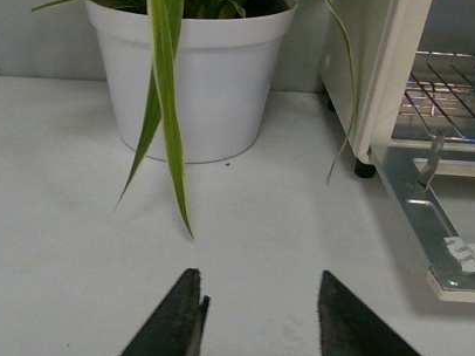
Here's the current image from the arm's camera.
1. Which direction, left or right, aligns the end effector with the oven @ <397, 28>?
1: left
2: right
2: right
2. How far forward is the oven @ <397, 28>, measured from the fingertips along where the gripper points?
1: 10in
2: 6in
1: 10in
